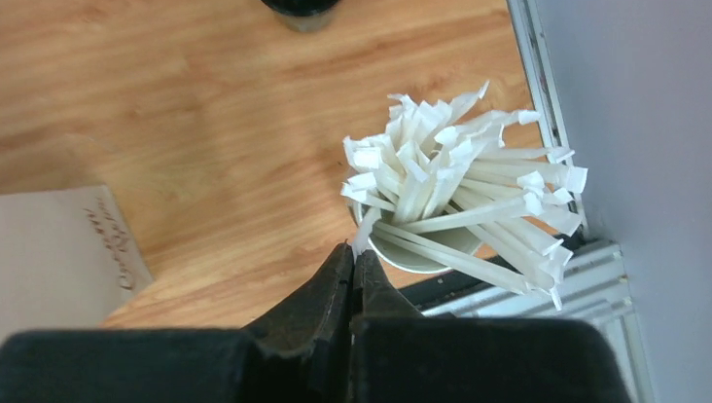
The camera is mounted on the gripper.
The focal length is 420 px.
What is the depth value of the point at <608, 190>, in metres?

It's about 0.475 m away.

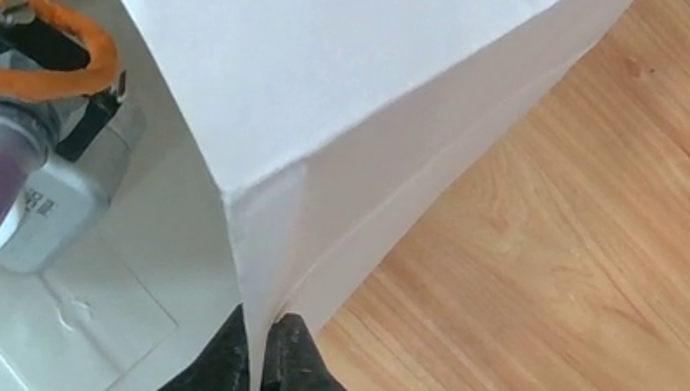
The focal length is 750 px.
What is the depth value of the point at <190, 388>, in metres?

It's about 0.097 m away.

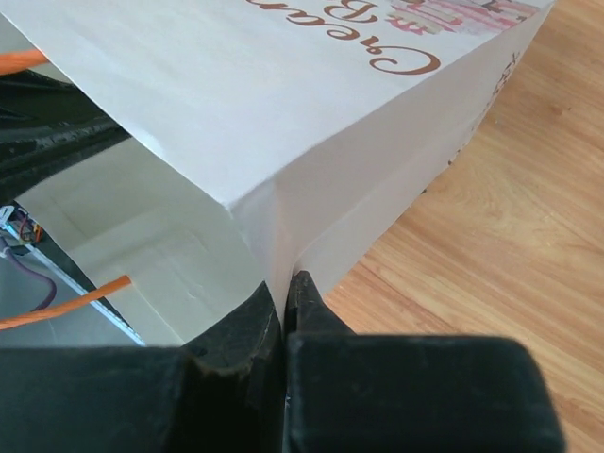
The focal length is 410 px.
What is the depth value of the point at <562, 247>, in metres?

It's about 0.318 m away.

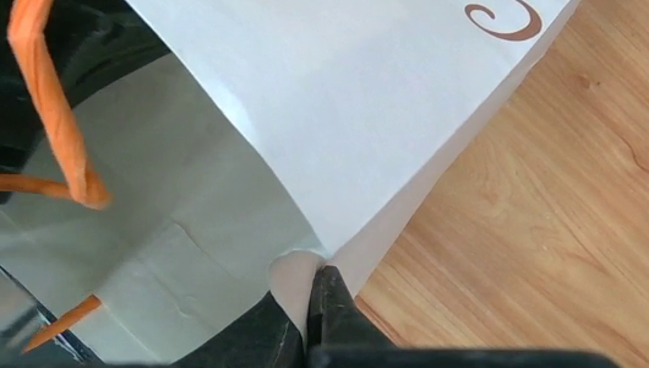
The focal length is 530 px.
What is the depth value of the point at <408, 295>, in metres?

It's about 0.330 m away.

